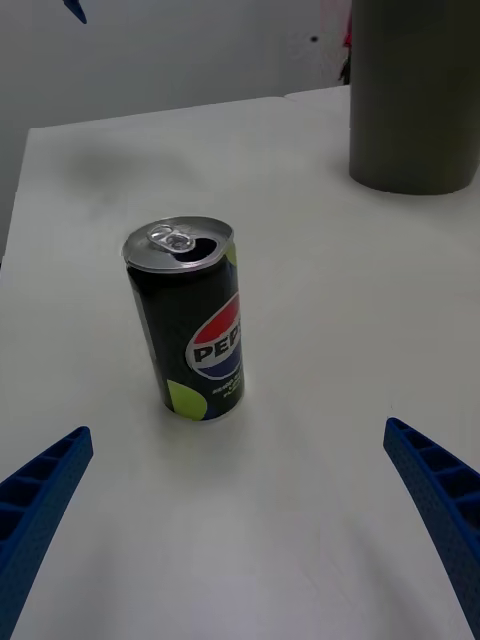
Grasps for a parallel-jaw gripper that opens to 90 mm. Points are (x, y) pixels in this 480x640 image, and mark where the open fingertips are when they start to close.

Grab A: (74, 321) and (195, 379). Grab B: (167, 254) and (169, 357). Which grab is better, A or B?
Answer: B

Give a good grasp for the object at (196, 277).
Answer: [[112, 304], [259, 285]]

